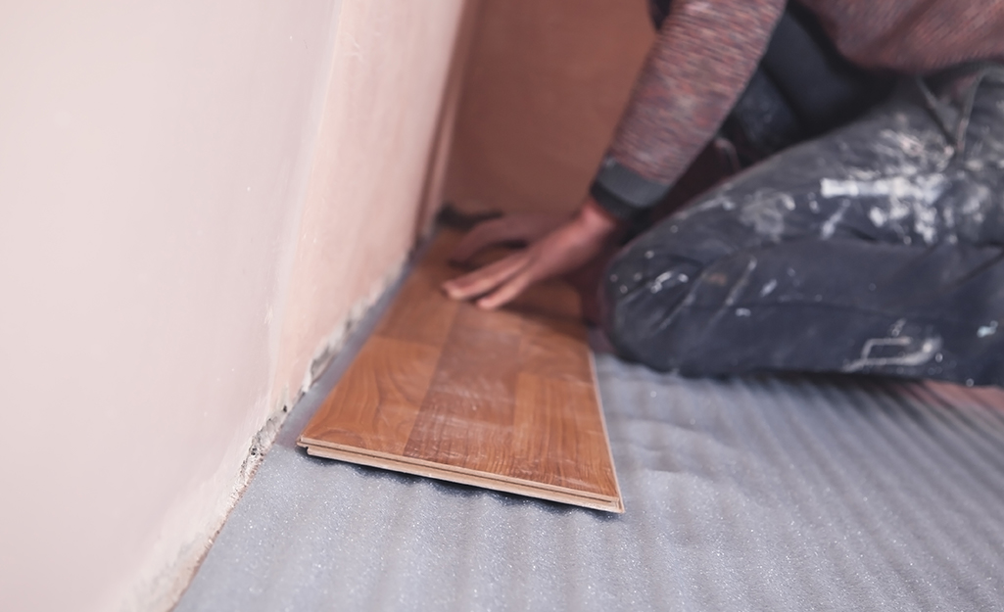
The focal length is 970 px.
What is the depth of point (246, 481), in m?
0.573
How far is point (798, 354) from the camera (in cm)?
83.4
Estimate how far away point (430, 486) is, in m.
0.605
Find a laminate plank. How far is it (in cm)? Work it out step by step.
Location: (474, 396)
Edges: (351, 368), (603, 425)
Size in the image = √((603 - 351)² + (425 - 368)²) = 258 px
Physical size ≈ 19.0 cm
Depth = focal length × physical size / size in the image = 970 × 19.0 / 258 = 71.4 cm
